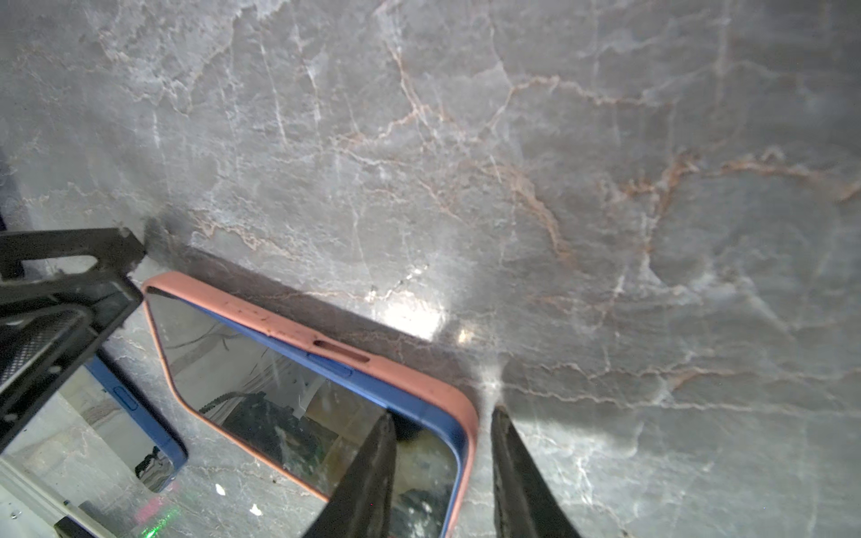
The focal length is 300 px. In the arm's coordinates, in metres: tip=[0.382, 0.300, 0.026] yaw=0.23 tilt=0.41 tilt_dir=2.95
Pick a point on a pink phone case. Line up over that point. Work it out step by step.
Pink phone case: at (279, 321)
Going straight down, the gripper lands at: (438, 431)
Gap right in the picture ≈ -0.067 m
Gap up in the picture ≈ 0.020 m
Picture right, in the arm's axes = (cos(yaw), sin(yaw)) = (cos(0.23), sin(0.23)) = (0.974, 0.228)
Picture up, in the arm's axes = (-sin(yaw), cos(yaw)) = (-0.228, 0.974)
Move = gap right × picture right + gap up × picture up = -0.067 × (0.974, 0.228) + 0.020 × (-0.228, 0.974) = (-0.070, 0.004) m
Goal = tip + move = (0.382, 0.300) + (-0.070, 0.004) = (0.312, 0.304) m
Length of the move = √((-0.070)² + 0.004²) = 0.070 m
Lined up to begin with (within 0.02 m)? 0.070 ≥ 0.02, so no
